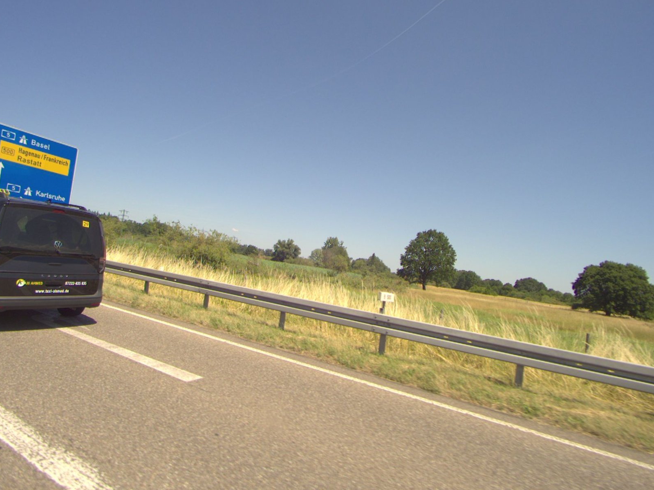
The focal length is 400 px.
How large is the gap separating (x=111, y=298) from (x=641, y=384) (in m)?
6.77

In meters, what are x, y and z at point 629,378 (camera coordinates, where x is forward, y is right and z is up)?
(5.10, 3.68, -1.58)

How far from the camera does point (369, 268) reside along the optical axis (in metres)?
79.0

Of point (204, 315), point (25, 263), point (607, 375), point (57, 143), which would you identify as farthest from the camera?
point (57, 143)

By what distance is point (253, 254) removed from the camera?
2462 inches

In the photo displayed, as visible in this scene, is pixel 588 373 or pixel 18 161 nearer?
pixel 588 373

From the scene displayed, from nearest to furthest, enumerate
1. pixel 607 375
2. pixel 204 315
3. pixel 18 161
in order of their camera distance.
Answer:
pixel 607 375 → pixel 204 315 → pixel 18 161

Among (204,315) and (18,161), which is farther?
(18,161)

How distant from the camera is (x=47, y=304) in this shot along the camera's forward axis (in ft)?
15.3

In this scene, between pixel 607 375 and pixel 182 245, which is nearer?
pixel 607 375

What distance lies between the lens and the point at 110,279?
5282 mm

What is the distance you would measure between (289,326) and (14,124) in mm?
14602

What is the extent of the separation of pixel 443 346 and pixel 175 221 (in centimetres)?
6034

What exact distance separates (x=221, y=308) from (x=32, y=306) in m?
4.63

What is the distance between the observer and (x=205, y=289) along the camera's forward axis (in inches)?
332

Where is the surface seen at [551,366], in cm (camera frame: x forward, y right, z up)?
(543, 293, -155)

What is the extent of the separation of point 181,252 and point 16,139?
2494cm

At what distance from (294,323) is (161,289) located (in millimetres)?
4249

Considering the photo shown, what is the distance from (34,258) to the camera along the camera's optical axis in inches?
178

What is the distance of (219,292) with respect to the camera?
8.23 meters

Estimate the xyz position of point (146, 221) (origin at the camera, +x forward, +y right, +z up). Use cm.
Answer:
(5683, -2595, 321)

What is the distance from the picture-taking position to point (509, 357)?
18.6 feet

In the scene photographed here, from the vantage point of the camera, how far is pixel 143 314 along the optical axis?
7.60 m
